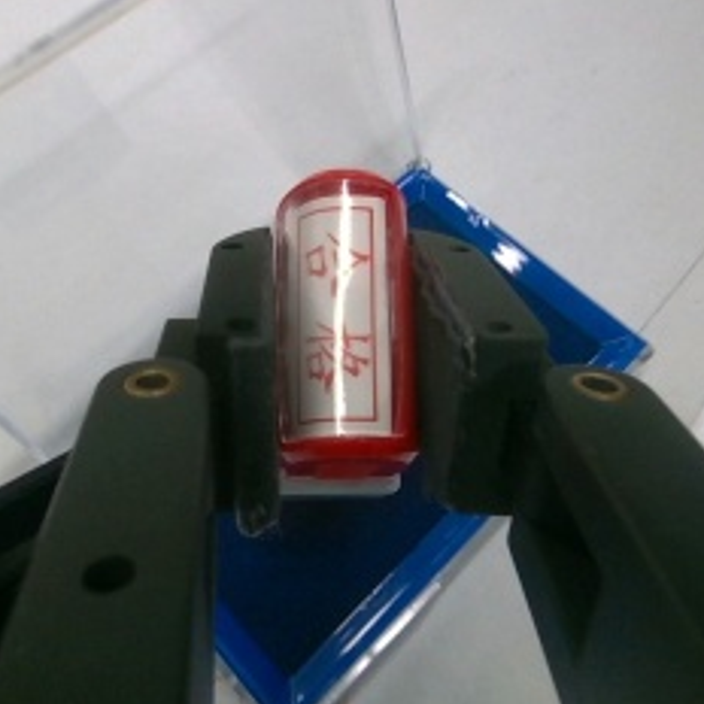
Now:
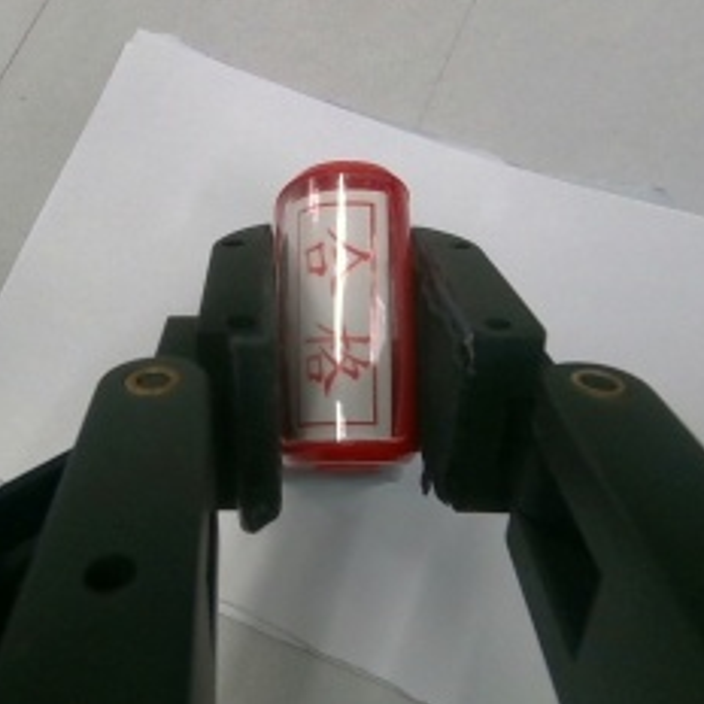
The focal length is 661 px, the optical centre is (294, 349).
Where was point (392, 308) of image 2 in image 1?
moved
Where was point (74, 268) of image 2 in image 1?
out of view
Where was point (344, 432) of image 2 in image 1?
moved
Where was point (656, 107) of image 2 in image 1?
out of view
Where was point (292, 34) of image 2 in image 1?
out of view
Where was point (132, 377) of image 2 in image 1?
on the gripper
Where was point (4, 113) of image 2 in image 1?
[684, 308]
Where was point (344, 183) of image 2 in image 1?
moved
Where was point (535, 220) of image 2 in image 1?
out of view
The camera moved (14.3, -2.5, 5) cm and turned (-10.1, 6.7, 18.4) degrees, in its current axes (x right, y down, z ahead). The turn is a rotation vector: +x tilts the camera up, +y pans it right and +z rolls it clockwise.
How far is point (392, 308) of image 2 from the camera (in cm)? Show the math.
Same point in image 1: it moved, so can't triangulate
Depth ≈ 10.1 cm
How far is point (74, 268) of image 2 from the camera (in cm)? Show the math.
Same point in image 1: out of view, so can't triangulate
Depth ≈ 13.9 cm
